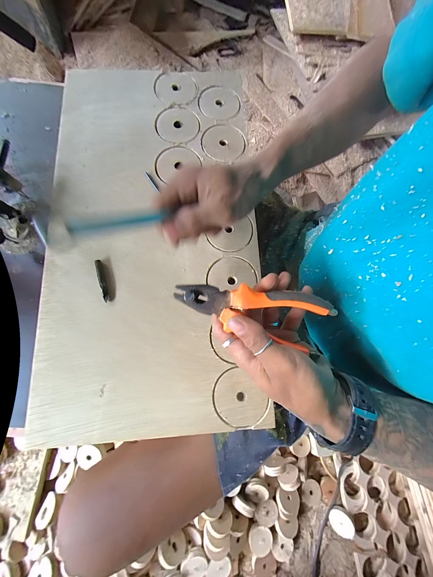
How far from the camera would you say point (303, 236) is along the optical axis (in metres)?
0.358

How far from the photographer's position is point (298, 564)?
599 mm

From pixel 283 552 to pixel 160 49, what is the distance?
1.784m

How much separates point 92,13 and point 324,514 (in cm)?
196.8

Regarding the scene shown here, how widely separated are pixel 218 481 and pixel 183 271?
24.3 centimetres

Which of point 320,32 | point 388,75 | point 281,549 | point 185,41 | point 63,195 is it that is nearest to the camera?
point 388,75

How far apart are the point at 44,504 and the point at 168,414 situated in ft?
1.977

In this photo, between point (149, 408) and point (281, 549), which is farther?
point (281, 549)

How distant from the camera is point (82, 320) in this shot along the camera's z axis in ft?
0.811

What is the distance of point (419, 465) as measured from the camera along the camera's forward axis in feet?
0.590

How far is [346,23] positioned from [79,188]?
3.107 feet

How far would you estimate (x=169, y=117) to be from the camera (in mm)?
316

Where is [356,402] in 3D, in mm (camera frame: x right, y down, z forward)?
(122, 100, 183)

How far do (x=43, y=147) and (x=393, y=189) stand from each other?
0.459 meters

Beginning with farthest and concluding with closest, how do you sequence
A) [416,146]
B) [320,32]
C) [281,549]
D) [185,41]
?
[185,41] → [320,32] → [281,549] → [416,146]

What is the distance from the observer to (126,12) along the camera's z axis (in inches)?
33.31

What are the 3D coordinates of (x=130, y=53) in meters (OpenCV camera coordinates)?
(-0.344, -0.943, 0.833)

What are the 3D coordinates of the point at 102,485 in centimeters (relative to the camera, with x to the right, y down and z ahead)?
(-11.9, 20.5, 21.7)

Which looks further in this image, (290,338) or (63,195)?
(63,195)

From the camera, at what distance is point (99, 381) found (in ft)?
0.771

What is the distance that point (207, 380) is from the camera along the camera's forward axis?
9.48 inches

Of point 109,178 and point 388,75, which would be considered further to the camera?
point 109,178

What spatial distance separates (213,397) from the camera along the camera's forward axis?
23.8cm
